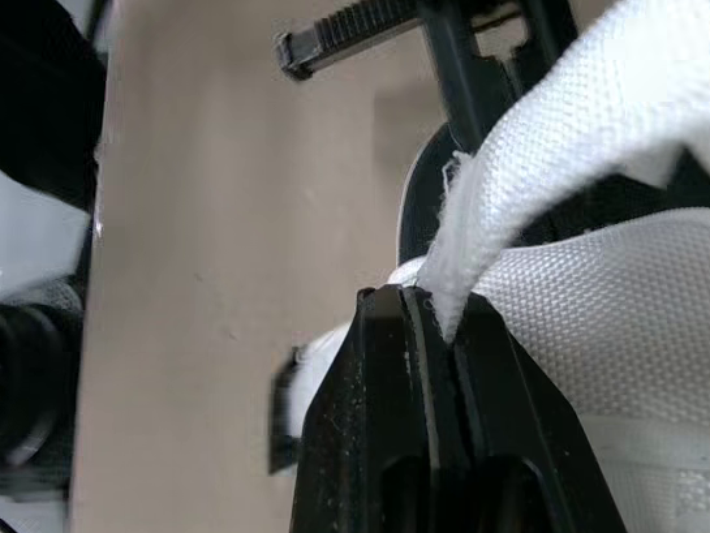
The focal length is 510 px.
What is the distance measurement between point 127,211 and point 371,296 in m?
0.184

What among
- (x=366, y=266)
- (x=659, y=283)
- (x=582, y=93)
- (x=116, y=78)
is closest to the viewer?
(x=582, y=93)

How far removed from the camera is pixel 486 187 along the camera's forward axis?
0.072m

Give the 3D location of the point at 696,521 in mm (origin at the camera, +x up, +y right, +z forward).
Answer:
(-41, 54, 79)

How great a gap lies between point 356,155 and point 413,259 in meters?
0.077

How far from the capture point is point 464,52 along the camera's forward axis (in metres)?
0.110

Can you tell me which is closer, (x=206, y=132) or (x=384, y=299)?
(x=384, y=299)

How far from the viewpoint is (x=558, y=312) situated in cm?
9.2

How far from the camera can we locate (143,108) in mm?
235

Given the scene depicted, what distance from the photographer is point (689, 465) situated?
0.265 feet

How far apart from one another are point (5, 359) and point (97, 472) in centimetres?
12.0

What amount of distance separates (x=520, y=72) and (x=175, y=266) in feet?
0.509

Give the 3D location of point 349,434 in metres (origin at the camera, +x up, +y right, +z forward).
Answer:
(-0.020, -0.001, 0.060)

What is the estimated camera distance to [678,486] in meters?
0.081

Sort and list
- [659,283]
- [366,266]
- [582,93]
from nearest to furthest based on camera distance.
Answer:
[582,93]
[659,283]
[366,266]

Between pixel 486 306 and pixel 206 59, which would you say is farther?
pixel 206 59

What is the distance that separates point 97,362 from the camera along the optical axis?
21.7 centimetres

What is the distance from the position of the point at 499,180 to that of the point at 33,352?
0.311 meters

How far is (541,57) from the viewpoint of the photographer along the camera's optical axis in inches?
4.23

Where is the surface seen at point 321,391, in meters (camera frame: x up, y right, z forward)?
(-0.017, -0.005, 0.069)

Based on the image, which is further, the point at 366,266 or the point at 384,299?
the point at 366,266

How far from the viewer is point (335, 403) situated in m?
0.065
